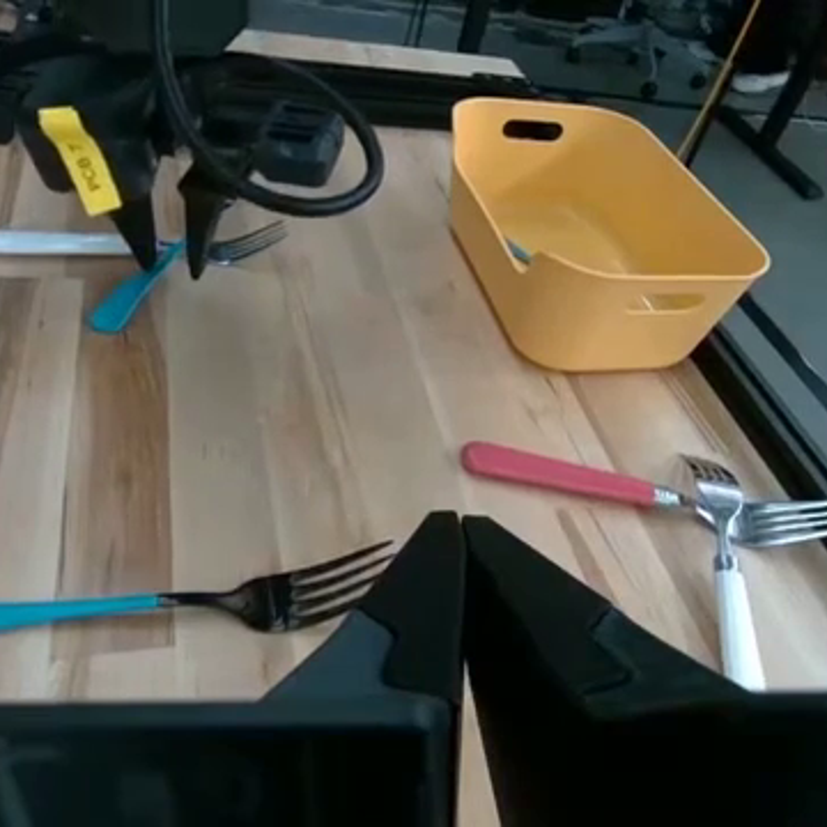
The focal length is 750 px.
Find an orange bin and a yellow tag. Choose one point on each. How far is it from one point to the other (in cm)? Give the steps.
Orange bin: pixel (570, 184), depth: about 55.3 cm
Yellow tag: pixel (58, 118), depth: about 29.3 cm
Difference in the image plane: about 26.8 cm
Depth difference = 55.3 - 29.3 = 26.0 cm
Straight-line distance = sqrt(difference in the image plane^2 + depth difference^2) = sqrt(26.8^2 + 26.0^2) = 37.3 cm
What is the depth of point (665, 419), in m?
0.43
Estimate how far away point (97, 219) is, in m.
0.46
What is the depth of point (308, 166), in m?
0.34
